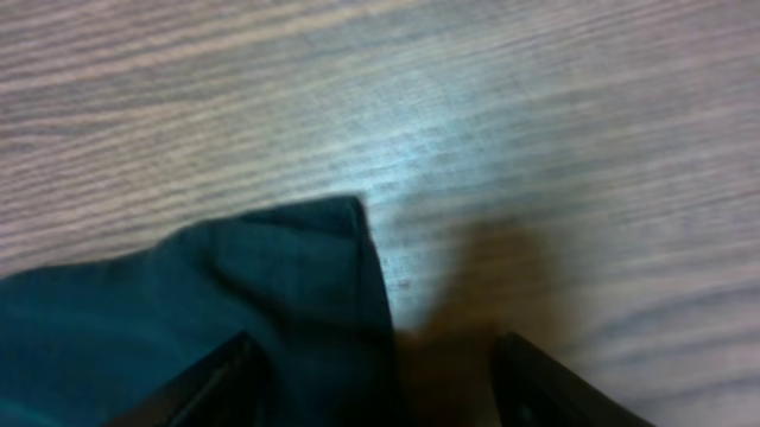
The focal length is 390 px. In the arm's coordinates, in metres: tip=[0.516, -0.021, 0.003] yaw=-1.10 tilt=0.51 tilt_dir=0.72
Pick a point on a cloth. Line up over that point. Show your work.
Cloth: at (267, 273)
Spot straight below the gripper: (379, 345)
Gap right in the image: about -0.031 m
Gap up in the image: about 0.018 m
Image right, in the arm's axes = (cos(yaw), sin(yaw)) = (cos(-1.10), sin(-1.10)) = (0.454, -0.891)
Image up, in the arm's axes = (-sin(yaw), cos(yaw)) = (0.891, 0.454)
Move = gap right * image right + gap up * image up = -0.031 * (0.454, -0.891) + 0.018 * (0.891, 0.454) = (0.002, 0.036) m
Goal = tip + move = (0.516, -0.021) + (0.002, 0.036) = (0.518, 0.015) m
Distance to move = sqrt(0.002^2 + 0.036^2) = 0.036 m
Lined up already (within 0.02 m)? 0.036 >= 0.02, so no
